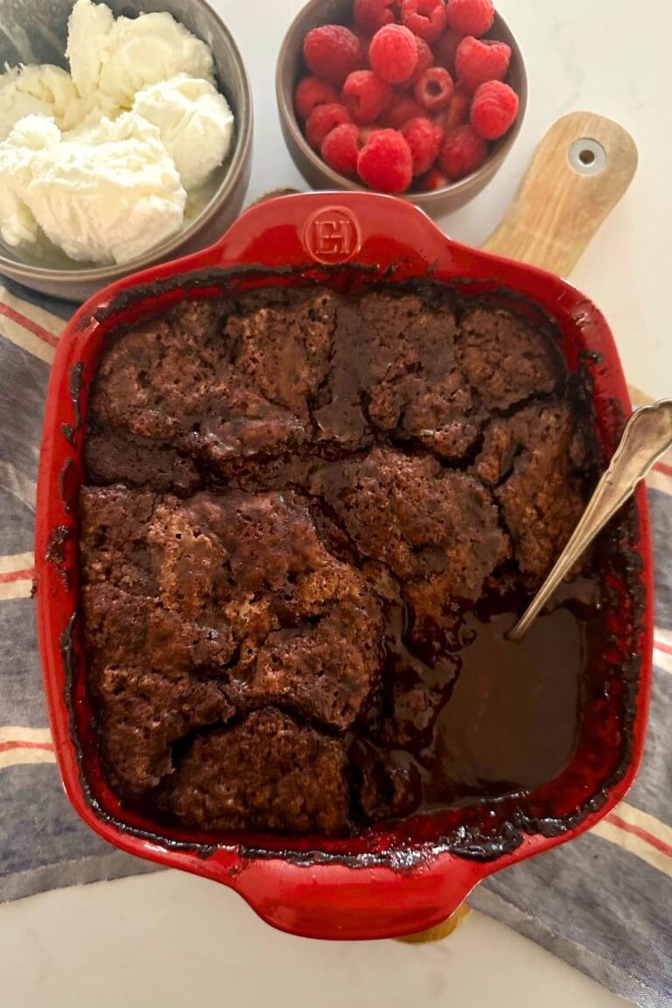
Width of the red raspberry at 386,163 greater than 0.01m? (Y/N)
Y
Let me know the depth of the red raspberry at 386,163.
~0.412m
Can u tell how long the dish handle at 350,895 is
~0.094m
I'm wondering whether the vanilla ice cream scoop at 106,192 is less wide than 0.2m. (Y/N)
Y
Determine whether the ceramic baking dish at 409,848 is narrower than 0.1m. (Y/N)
N
